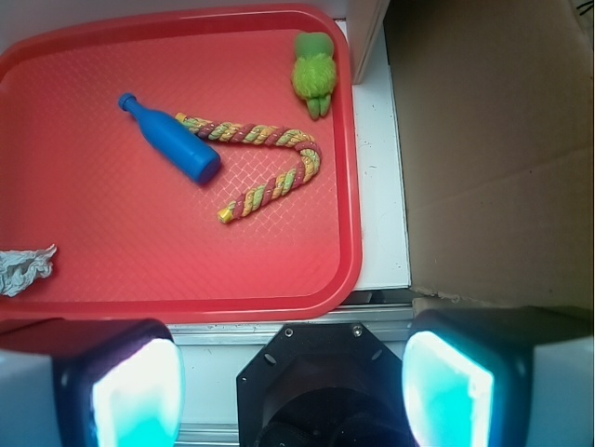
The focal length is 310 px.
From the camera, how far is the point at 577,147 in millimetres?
115

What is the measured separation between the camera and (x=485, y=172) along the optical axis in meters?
0.18

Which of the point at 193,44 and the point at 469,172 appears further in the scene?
the point at 193,44

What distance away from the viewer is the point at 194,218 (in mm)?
289

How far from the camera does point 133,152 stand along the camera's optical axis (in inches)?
11.68

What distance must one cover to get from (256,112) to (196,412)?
11.38 inches

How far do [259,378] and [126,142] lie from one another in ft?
0.84

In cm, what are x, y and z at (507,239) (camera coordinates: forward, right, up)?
(16.2, 12.4, -0.6)

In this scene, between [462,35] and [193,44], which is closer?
[462,35]

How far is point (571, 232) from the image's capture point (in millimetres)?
121

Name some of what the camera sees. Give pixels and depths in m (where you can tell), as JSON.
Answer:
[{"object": "blue bottle", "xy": [172, 141], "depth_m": 0.269}, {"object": "rope", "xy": [310, 162]}]

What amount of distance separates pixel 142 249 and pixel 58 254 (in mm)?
89

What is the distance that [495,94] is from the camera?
0.536 ft

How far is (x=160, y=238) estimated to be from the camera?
0.946 ft

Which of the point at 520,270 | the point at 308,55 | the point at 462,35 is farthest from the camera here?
the point at 308,55

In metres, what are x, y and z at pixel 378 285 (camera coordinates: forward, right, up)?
(0.284, 0.089, -0.053)

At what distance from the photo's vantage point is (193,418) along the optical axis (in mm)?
276

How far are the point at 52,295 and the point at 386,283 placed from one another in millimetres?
323
